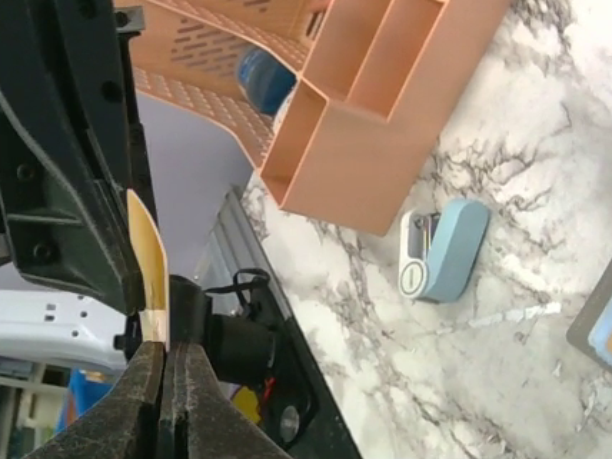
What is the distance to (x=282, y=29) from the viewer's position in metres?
0.695

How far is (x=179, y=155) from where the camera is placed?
776mm

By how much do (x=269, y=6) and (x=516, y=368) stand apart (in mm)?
485

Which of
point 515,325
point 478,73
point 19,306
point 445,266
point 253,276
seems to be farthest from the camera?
point 253,276

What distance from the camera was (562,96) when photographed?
37.2 cm

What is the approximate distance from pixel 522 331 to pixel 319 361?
0.687 feet

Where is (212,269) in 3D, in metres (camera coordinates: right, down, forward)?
(-0.125, 0.053, 0.809)

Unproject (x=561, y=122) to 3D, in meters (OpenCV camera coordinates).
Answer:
(0.135, -0.057, 0.368)

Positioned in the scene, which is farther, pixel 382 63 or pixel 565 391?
pixel 382 63

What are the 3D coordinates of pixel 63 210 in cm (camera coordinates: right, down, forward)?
(-8.3, -0.7, 20.3)

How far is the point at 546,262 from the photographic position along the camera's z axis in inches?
13.74

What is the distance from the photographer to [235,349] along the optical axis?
548 mm

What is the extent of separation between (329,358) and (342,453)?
8.0 cm

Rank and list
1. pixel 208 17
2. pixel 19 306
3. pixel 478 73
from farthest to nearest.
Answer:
1. pixel 208 17
2. pixel 19 306
3. pixel 478 73

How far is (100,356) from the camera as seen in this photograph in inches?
19.72

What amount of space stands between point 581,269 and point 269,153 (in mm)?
245

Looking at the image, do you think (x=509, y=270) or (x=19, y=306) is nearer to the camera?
(x=509, y=270)

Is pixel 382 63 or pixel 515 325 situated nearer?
pixel 515 325

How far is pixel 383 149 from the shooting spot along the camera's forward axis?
0.449 meters

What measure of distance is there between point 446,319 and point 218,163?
46.3cm

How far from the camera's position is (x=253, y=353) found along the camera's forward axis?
0.557m

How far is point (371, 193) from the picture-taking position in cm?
46.3

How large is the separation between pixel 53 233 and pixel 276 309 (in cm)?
40.2
